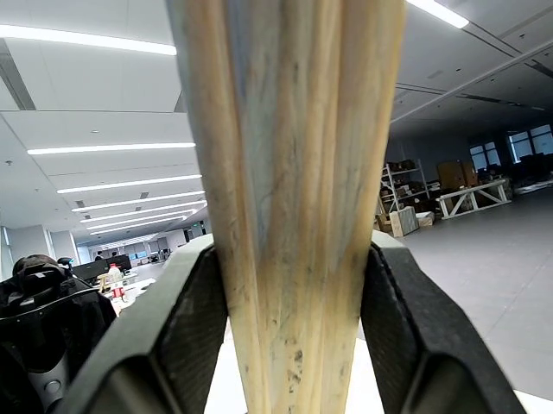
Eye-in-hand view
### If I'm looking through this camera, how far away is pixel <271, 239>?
7.0 centimeters

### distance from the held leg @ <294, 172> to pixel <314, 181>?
0.5 centimeters

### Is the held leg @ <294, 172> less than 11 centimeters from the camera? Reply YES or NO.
YES

